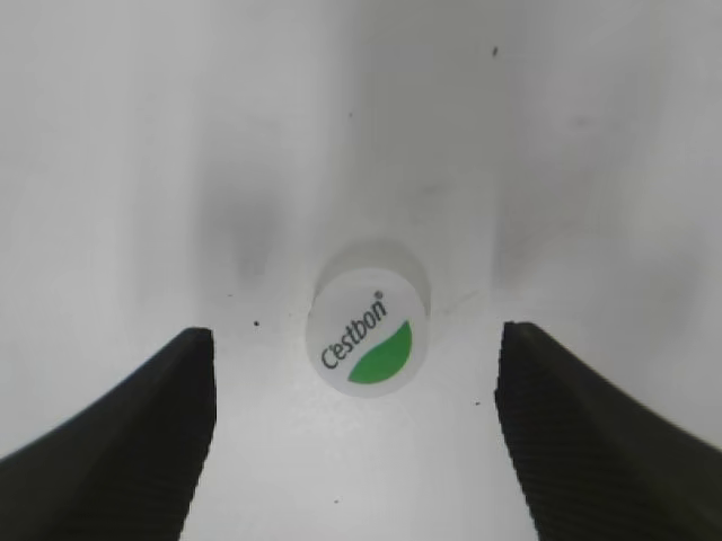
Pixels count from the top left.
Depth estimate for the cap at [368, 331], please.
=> 13.4 cm.
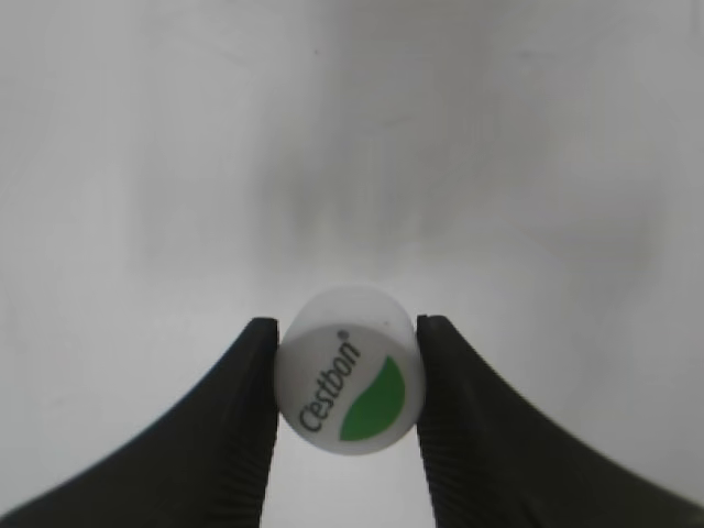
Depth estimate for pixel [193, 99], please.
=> 14.0 cm.
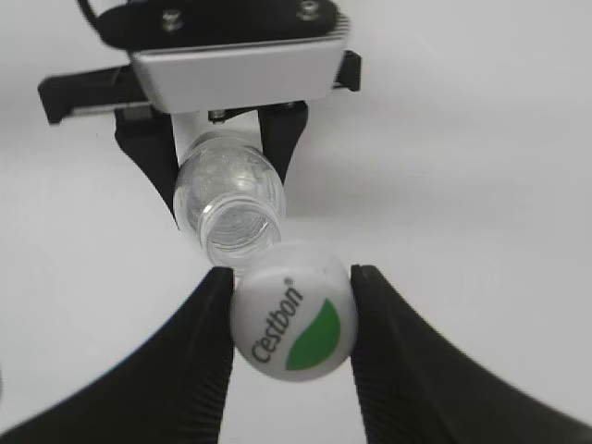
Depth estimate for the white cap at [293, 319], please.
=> 10.5 cm.
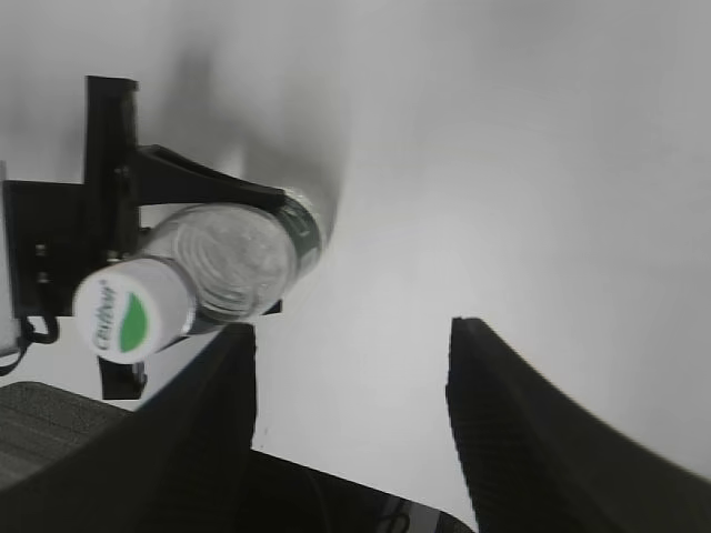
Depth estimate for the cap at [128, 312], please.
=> 17.1 cm.
